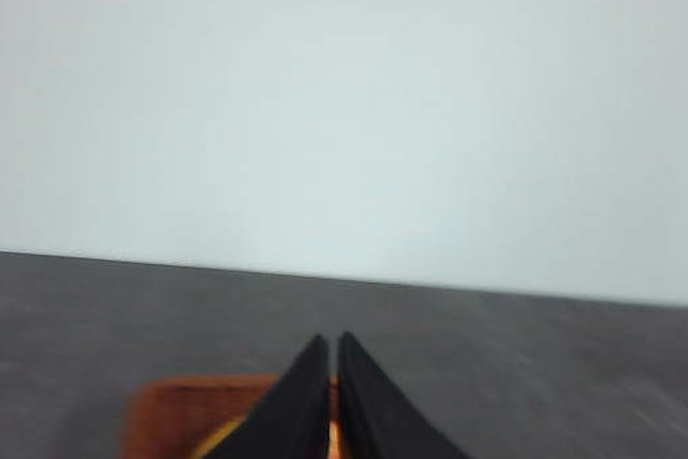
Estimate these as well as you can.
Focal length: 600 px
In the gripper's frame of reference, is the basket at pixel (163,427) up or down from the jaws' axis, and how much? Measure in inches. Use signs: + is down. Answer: 10.7
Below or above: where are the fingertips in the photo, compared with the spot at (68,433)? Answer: above
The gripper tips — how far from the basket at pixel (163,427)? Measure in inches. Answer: 16.7
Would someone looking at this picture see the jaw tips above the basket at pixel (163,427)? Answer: yes
